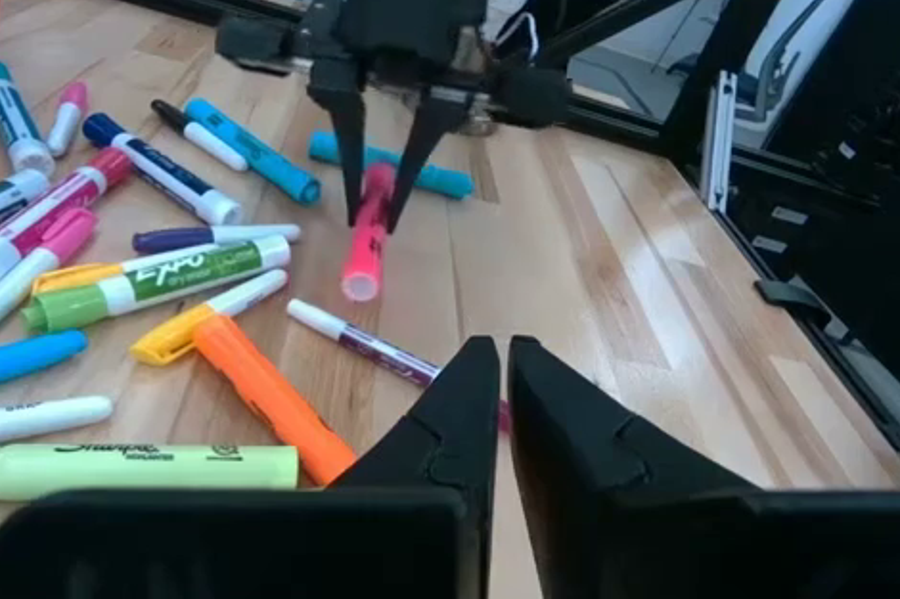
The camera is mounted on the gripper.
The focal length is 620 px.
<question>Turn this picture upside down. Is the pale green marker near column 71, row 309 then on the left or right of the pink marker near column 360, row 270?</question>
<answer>right</answer>
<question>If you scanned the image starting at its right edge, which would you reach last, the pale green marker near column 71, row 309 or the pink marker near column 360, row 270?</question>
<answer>the pale green marker</answer>
